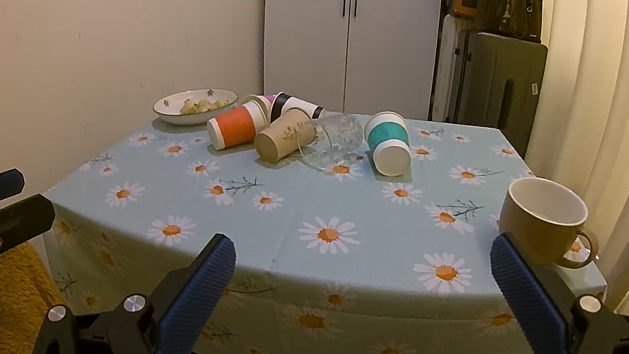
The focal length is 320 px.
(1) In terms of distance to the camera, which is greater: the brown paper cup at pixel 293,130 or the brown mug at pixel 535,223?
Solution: Measured from the camera, the farther of the brown paper cup at pixel 293,130 and the brown mug at pixel 535,223 is the brown paper cup.
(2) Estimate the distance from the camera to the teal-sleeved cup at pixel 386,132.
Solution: The teal-sleeved cup at pixel 386,132 has a depth from the camera of 19.0 inches.
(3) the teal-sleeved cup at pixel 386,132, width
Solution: To fit around the teal-sleeved cup at pixel 386,132, the fingers should spread 2.3 inches.
